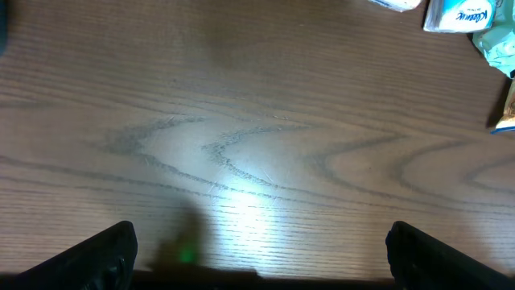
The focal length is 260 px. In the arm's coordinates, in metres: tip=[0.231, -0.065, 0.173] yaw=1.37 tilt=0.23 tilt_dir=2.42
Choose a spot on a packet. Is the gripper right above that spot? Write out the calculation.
Packet: at (463, 16)
Spot straight below the gripper: (237, 132)
Offset right in the image ≈ 0.201 m
Offset up in the image ≈ 0.112 m
Image right, in the arm's axes = (cos(yaw), sin(yaw)) = (cos(1.37), sin(1.37)) = (0.199, 0.980)
Image up, in the arm's axes = (-sin(yaw), cos(yaw)) = (-0.980, 0.199)
Move = offset right × image right + offset up × image up = 0.201 × (0.199, 0.980) + 0.112 × (-0.980, 0.199) = (-0.070, 0.219) m
Target = tip + move = (0.231, -0.065) + (-0.070, 0.219) = (0.161, 0.154) m
Length of the move = √((-0.070)² + 0.219²) = 0.230 m
Lined up (within 0.02 m)? 0.230 ≥ 0.02, so no
